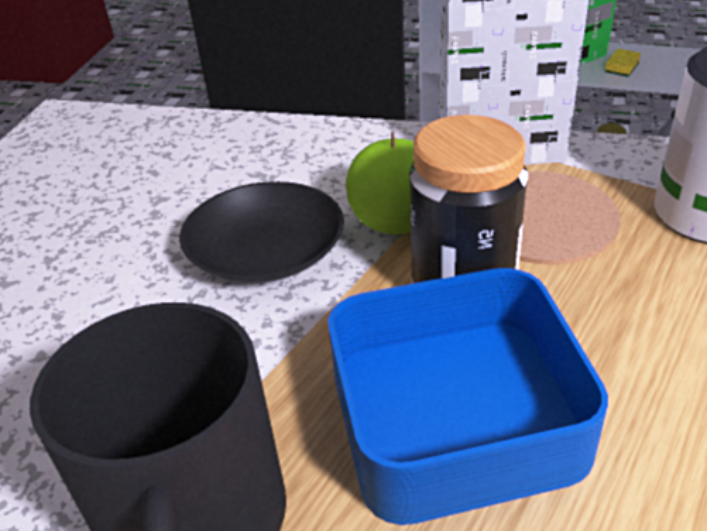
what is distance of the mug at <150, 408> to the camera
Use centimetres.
35.2 centimeters
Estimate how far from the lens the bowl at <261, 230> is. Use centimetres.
50.9 centimeters
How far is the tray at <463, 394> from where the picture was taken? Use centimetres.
38.5 centimeters
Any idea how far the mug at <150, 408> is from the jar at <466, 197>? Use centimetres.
18.4 centimeters
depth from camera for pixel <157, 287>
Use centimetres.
47.7 centimeters
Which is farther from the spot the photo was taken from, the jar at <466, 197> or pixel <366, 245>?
Pixel <366, 245>
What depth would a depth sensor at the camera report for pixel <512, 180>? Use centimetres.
37.9 centimeters
